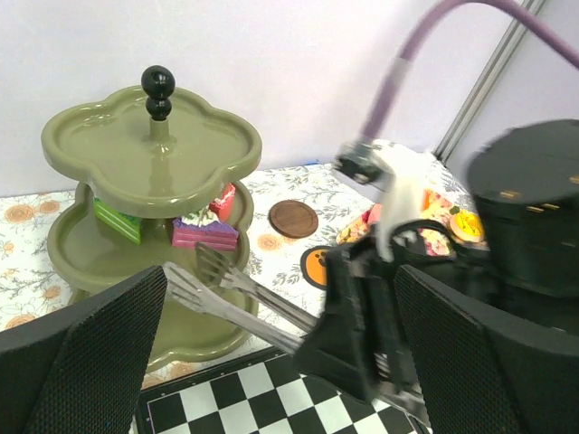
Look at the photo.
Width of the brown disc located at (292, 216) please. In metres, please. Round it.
0.09 metres

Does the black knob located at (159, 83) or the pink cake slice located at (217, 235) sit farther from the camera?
the pink cake slice

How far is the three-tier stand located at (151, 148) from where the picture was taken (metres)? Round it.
0.38 metres

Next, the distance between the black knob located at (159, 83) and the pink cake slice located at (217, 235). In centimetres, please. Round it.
17 centimetres

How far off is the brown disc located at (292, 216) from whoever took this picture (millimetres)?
701 millimetres

